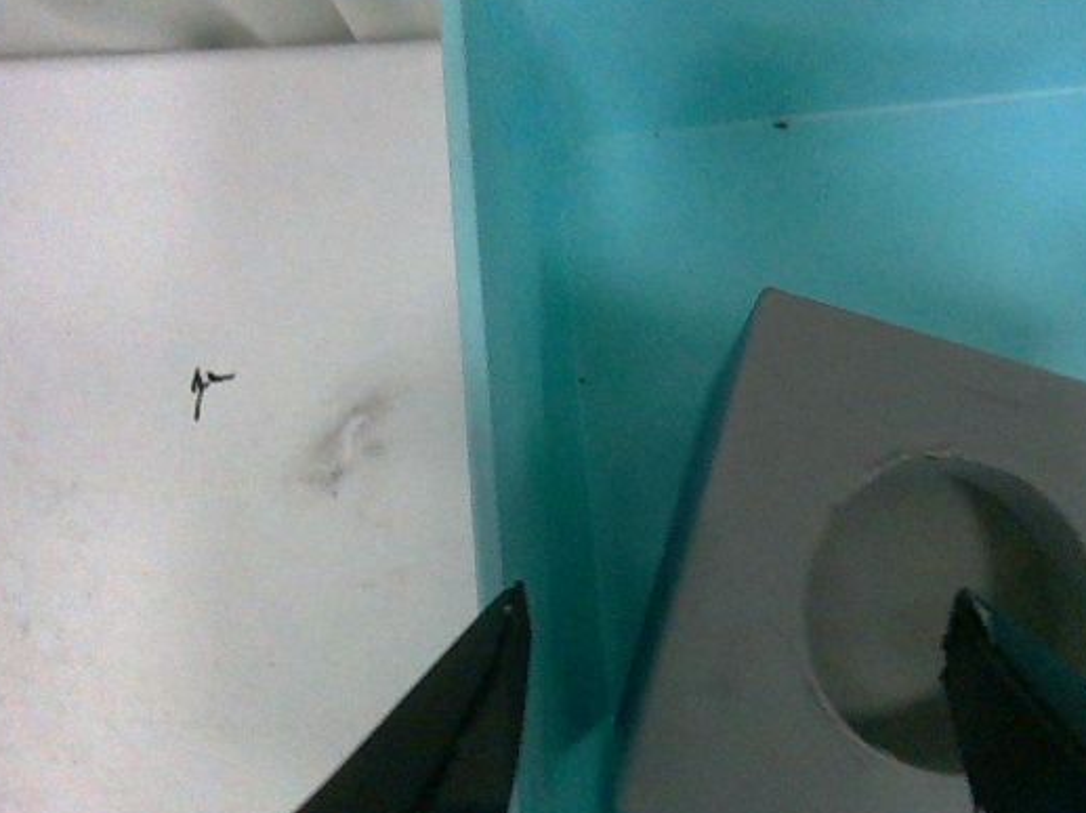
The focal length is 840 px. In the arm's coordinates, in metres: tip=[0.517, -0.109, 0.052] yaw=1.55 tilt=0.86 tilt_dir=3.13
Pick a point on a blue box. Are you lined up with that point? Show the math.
Blue box: pixel (1015, 133)
Spot straight below the gripper: (696, 624)
Error right in the image ≈ 0.100 m
Error up in the image ≈ 0.149 m
Image right, in the arm's axes = (cos(yaw), sin(yaw)) = (cos(1.55), sin(1.55)) = (0.021, 1.000)
Image up, in the arm's axes = (-sin(yaw), cos(yaw)) = (-1.000, 0.021)
Move = error right * image right + error up * image up = 0.100 * (0.021, 1.000) + 0.149 * (-1.000, 0.021) = (-0.147, 0.103) m
Goal = tip + move = (0.517, -0.109) + (-0.147, 0.103) = (0.370, -0.006) m
Length of the move = sqrt((-0.147)^2 + 0.103^2) = 0.179 m
Lined up (within 0.02 m)? 0.179 >= 0.02, so no
